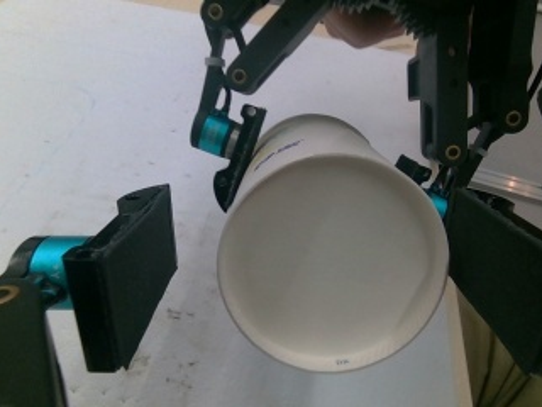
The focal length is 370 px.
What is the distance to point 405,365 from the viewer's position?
0.670 ft

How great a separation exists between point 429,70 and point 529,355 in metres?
0.097

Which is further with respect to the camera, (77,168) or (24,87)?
(24,87)

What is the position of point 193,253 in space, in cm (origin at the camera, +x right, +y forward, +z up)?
(-5.0, 23.9, -3.2)

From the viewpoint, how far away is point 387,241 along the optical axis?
0.081 m

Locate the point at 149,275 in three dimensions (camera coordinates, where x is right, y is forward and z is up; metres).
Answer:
(-0.029, 0.087, -0.017)

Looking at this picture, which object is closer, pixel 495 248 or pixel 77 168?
pixel 495 248

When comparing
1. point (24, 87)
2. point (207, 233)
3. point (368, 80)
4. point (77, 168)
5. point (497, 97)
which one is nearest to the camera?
point (497, 97)

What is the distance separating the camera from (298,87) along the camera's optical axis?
37.9cm

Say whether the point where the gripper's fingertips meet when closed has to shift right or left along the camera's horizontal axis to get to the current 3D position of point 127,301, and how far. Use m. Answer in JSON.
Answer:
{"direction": "left", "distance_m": 0.042}

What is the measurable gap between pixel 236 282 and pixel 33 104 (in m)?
0.331

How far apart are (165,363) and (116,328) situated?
0.138 m

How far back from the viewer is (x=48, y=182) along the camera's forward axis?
26.7 centimetres

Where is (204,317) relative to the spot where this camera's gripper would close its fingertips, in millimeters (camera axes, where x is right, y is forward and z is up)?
(-50, 99, -60)

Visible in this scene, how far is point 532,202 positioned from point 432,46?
117.0 centimetres

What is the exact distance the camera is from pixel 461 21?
119mm

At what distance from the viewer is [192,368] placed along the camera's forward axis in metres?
0.193

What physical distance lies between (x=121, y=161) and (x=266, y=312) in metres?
0.241

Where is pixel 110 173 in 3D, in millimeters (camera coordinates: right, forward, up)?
(-121, 277, 22)

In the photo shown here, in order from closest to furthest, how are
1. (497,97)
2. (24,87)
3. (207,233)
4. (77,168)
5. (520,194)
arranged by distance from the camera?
(497,97), (207,233), (77,168), (24,87), (520,194)

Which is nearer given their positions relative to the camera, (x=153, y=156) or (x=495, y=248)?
(x=495, y=248)

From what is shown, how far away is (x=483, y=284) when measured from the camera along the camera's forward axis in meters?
0.086

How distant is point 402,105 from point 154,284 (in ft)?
1.147

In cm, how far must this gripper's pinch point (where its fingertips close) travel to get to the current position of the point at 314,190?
3.6

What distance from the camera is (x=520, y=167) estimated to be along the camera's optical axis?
3.726 feet

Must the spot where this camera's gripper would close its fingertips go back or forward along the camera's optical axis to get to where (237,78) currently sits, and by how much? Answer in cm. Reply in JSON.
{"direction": "forward", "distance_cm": 2.1}

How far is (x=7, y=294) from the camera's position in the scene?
63 millimetres
